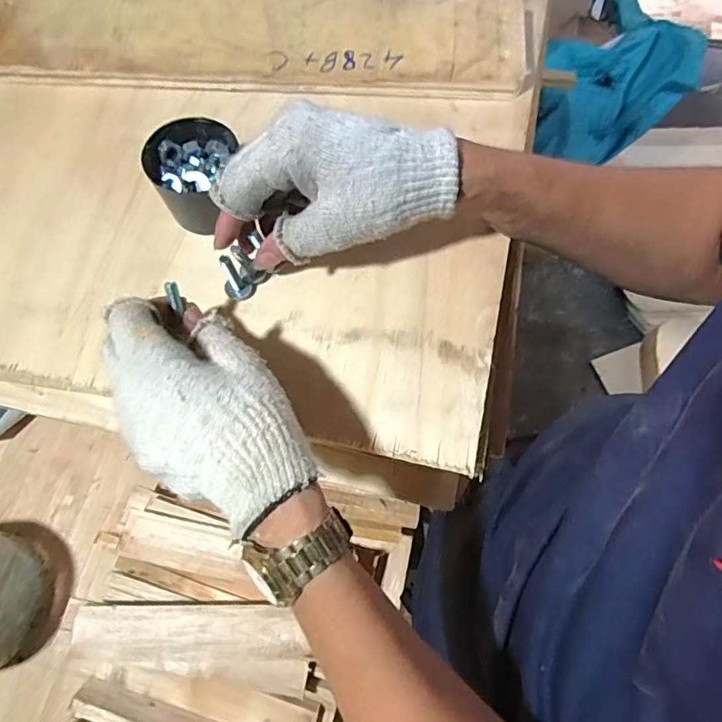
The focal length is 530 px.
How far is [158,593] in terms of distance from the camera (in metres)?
0.533

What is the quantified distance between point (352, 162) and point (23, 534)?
58.0 centimetres

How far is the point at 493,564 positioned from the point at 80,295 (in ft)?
1.116

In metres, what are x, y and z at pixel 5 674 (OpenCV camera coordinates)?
(-0.370, 0.326, 0.550)

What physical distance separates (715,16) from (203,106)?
1.984m

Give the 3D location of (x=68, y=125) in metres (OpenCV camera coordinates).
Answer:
(-0.227, -0.183, 0.410)

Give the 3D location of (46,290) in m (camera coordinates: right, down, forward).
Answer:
(-0.219, -0.049, 0.368)

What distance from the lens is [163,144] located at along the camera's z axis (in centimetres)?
36.1

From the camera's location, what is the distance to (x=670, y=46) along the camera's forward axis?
40.82 inches

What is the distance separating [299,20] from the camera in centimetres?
42.1

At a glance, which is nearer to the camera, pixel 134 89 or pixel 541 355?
pixel 134 89

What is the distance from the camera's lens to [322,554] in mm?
249

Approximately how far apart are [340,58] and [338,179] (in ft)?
0.576

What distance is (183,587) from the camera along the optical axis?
1.743 feet

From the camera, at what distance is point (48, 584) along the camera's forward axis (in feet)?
1.930

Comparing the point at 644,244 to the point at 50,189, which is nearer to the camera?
the point at 644,244

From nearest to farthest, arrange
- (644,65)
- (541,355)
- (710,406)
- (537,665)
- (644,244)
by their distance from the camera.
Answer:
(710,406)
(537,665)
(644,244)
(644,65)
(541,355)

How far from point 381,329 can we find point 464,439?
0.292 ft

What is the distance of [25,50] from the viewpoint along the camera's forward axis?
1.371 feet

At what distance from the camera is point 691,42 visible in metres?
1.052

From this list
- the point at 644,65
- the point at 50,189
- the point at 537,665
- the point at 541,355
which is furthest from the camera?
the point at 541,355

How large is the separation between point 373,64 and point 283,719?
0.590 m
